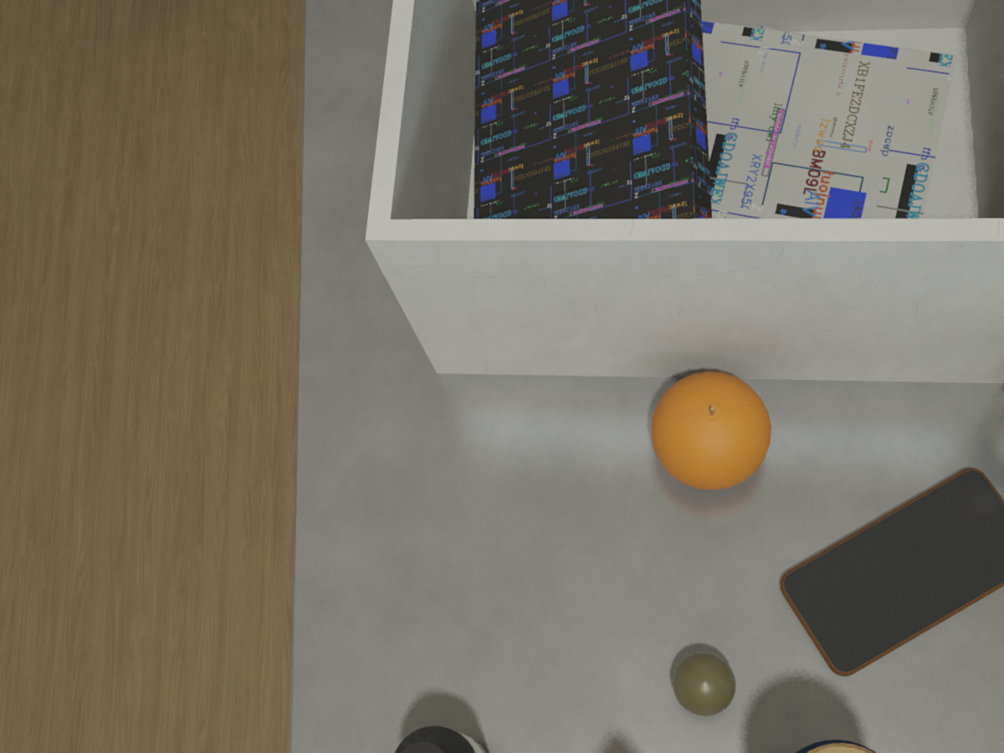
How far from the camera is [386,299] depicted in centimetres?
92.2

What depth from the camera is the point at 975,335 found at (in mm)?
761

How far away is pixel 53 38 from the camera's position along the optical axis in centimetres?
203.0

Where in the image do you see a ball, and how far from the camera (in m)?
[704,683], 0.758 m

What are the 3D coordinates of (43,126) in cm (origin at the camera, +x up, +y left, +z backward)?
(40.4, 74.2, -197.1)

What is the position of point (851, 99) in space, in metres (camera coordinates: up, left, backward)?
(0.180, -0.226, -0.790)

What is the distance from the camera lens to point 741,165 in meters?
0.79

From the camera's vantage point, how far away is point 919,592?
2.589 ft

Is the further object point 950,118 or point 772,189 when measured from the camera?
point 950,118

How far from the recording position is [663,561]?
82.7 cm

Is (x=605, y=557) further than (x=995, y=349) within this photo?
Yes

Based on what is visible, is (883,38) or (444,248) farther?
(883,38)

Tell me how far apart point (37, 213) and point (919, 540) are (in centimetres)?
154.4

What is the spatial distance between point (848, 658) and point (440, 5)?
0.51 meters

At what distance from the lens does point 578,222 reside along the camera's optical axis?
677 millimetres

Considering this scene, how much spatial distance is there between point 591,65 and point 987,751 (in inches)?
19.64

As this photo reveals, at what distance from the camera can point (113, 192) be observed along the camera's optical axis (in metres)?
1.91

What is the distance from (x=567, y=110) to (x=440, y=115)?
3.66 inches
